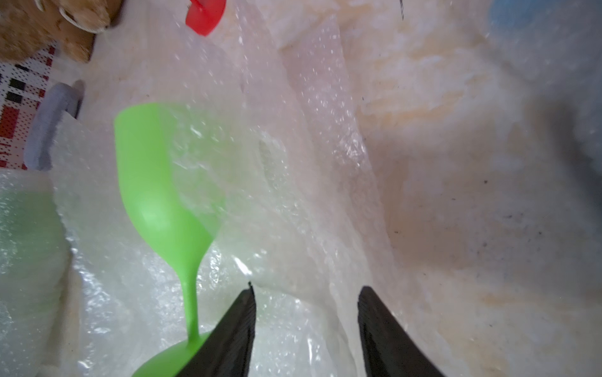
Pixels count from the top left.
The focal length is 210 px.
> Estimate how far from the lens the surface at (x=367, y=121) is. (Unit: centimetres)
18.6 centimetres.
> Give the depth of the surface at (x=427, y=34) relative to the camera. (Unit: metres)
0.176 metres.
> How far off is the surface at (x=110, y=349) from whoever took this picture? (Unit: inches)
11.0 inches.
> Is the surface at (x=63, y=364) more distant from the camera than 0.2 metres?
Yes.
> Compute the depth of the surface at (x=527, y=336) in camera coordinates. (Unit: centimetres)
12.9 centimetres.
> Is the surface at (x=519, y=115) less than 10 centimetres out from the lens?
No.
